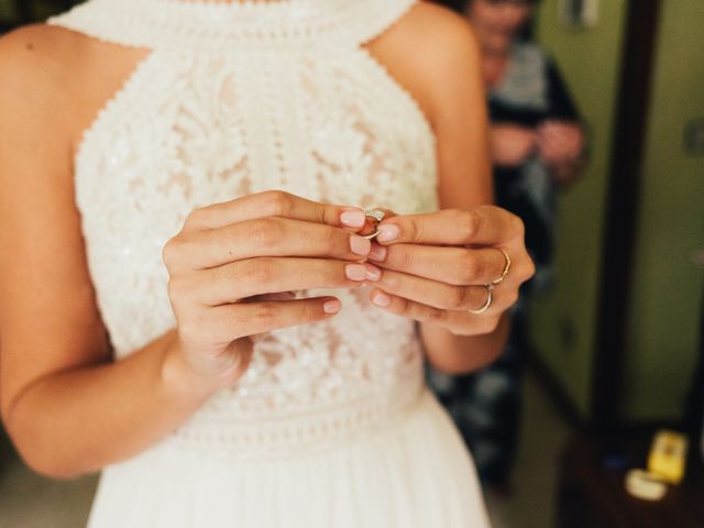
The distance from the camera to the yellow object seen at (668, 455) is 1.4 m.
